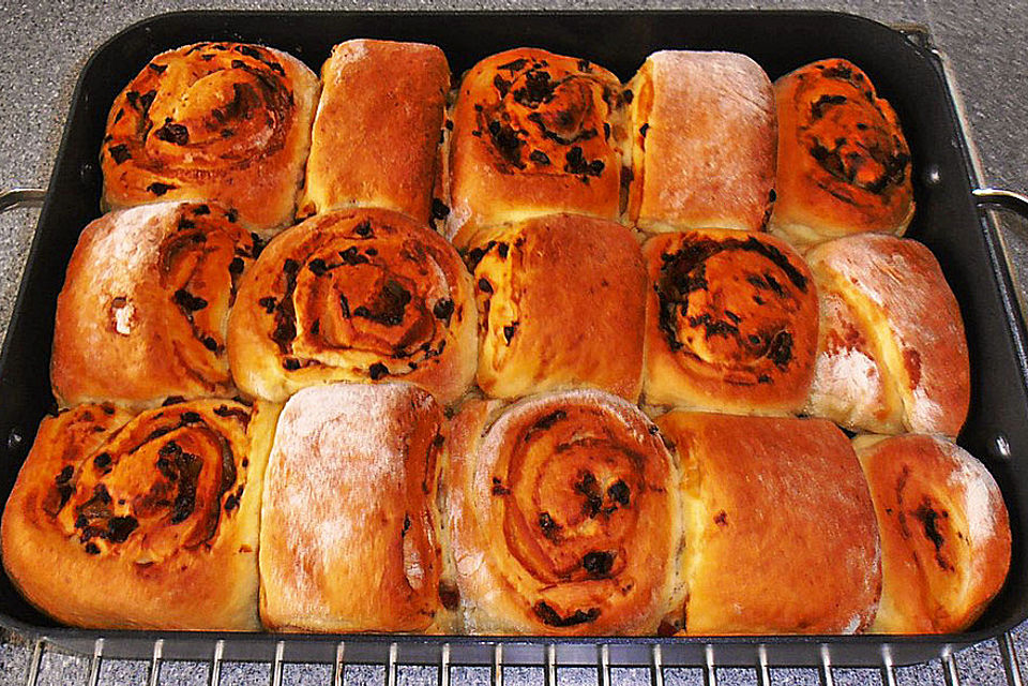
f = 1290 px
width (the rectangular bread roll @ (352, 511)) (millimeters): 60
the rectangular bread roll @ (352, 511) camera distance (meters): 0.44
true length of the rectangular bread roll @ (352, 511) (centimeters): 9
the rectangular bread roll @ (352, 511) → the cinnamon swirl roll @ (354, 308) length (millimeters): 75
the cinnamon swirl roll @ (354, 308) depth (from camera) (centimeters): 47
